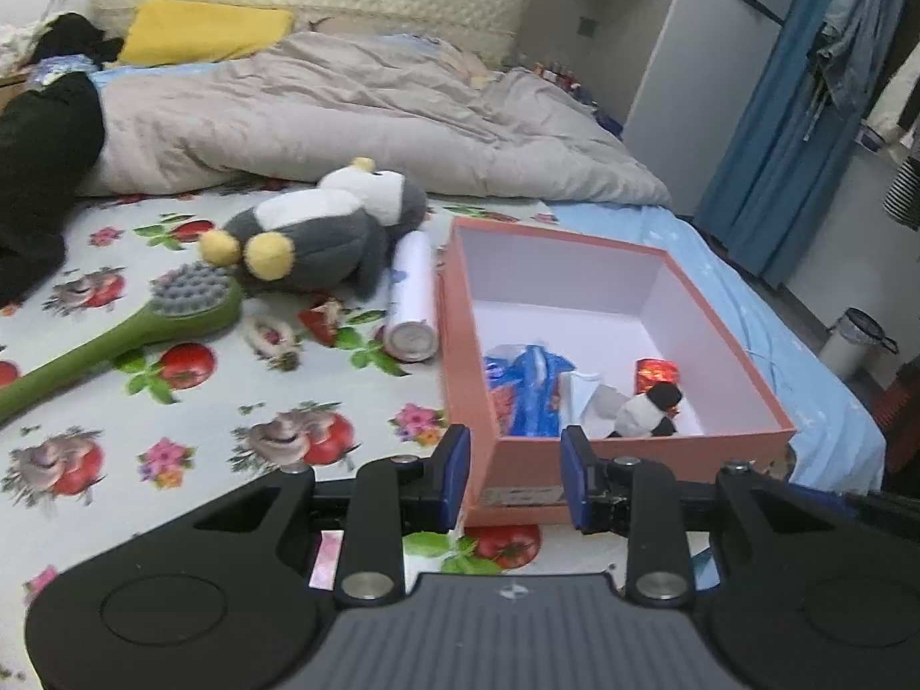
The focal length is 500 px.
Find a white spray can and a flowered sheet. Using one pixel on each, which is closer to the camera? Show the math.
White spray can: pixel (411, 305), depth ≈ 53.6 cm
Flowered sheet: pixel (185, 437), depth ≈ 37.5 cm
Compare the depths: 37.5 < 53.6
Answer: flowered sheet
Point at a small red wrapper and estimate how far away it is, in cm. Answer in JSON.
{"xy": [321, 322], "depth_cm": 52.2}
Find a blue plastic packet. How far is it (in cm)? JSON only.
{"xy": [528, 392], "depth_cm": 44.5}
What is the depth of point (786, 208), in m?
2.126
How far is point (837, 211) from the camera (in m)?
2.033
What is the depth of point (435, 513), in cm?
9.3
